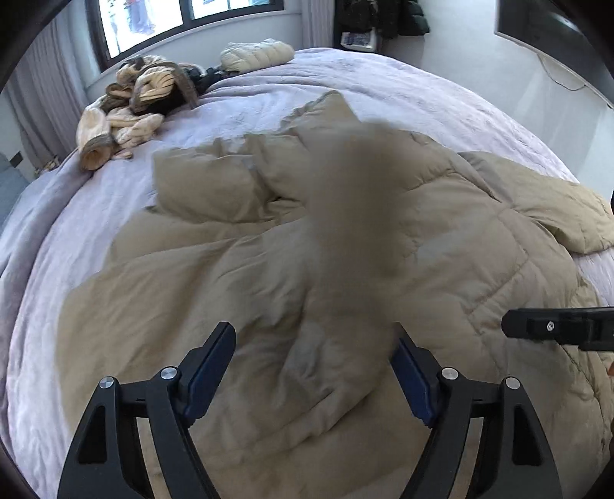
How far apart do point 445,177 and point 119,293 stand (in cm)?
33.1

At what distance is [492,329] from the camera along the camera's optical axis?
4.95 inches

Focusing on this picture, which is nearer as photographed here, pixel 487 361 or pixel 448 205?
pixel 487 361

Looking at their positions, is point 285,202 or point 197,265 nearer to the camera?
point 197,265

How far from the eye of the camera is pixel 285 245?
0.547ft

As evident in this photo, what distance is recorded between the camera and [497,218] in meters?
0.18

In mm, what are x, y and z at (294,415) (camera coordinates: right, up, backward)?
(-8, -84, -111)

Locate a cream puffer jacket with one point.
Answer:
(257,53)

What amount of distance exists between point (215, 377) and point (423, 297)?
0.14m

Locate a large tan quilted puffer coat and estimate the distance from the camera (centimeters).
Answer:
[441, 245], 17.4 centimeters

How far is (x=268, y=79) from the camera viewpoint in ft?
1.73

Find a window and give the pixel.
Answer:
[153,19]

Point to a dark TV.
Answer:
(556, 27)

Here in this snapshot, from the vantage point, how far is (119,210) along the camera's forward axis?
0.918 ft

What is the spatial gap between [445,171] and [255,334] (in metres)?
0.24

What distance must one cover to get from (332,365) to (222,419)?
0.07 meters

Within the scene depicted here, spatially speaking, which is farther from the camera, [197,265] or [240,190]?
[240,190]

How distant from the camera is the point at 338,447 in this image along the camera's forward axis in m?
0.10

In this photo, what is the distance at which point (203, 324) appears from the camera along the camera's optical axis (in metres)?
0.14

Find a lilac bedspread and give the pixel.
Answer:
(77, 214)

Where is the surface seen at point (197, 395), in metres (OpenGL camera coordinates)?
(-0.039, -0.046, -0.066)

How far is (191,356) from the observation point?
8.0 cm
